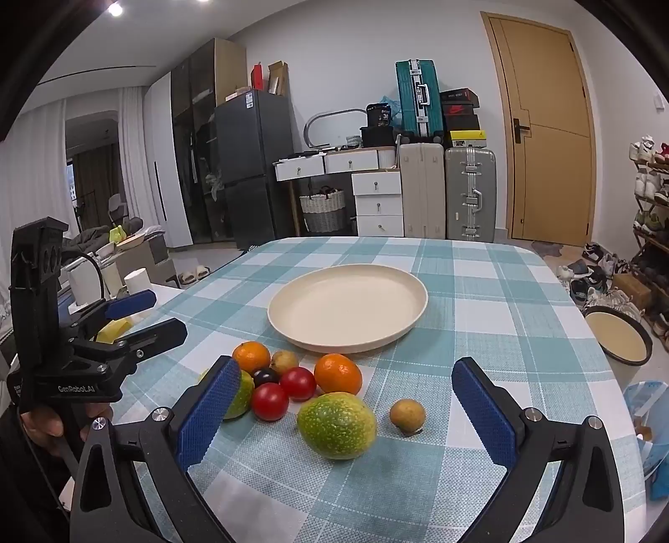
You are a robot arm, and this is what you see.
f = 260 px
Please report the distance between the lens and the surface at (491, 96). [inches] 55.6 inches
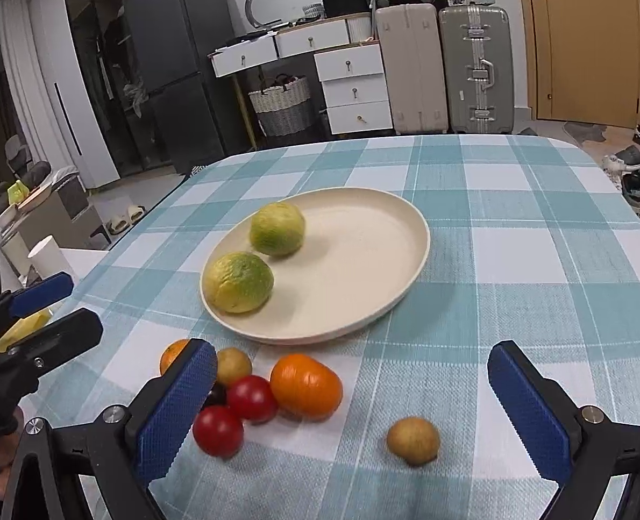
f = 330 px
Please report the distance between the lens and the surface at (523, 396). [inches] 3.0 inches
